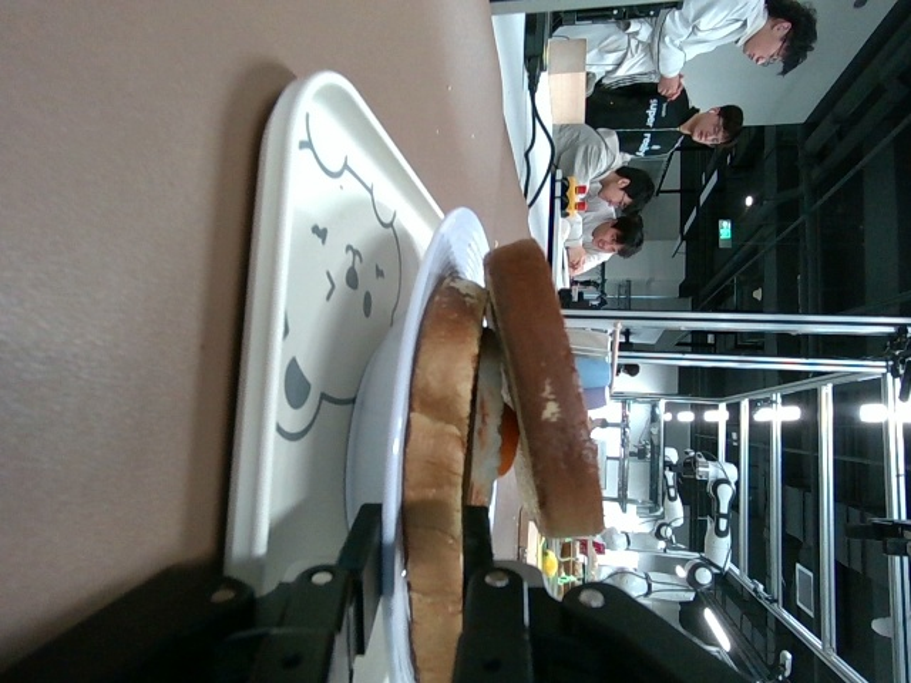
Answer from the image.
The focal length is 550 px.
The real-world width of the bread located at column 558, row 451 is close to 2.2 centimetres.
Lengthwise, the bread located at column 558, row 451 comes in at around 10.2 centimetres.
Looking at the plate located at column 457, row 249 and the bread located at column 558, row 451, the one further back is the plate.
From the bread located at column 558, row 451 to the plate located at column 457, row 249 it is 9.4 centimetres.
